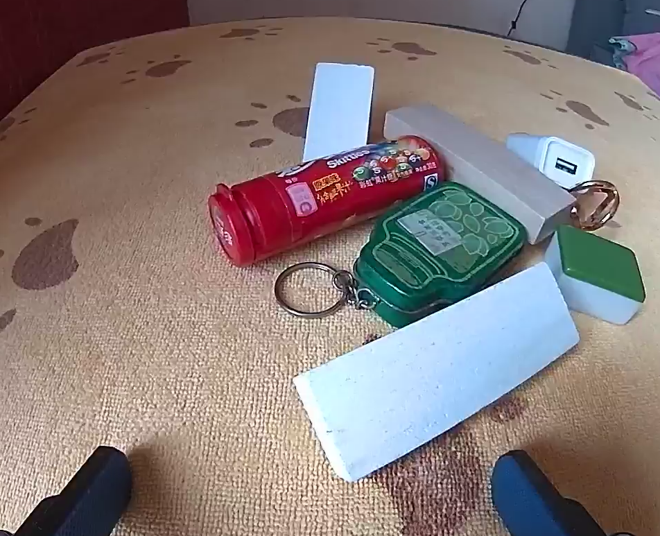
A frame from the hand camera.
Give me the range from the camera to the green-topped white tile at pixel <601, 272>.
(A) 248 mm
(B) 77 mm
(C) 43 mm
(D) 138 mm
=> (D) 138 mm
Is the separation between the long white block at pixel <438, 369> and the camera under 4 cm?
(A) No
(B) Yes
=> (A) No
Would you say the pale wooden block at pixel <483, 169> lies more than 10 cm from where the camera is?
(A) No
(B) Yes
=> (B) Yes
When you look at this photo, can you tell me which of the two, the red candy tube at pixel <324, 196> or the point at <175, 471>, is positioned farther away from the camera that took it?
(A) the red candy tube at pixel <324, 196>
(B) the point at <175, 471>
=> (A) the red candy tube at pixel <324, 196>
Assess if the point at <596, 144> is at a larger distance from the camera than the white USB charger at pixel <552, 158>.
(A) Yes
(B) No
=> (A) Yes
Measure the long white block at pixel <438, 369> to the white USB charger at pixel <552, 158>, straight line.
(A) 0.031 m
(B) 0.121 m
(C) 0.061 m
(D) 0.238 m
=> (B) 0.121 m
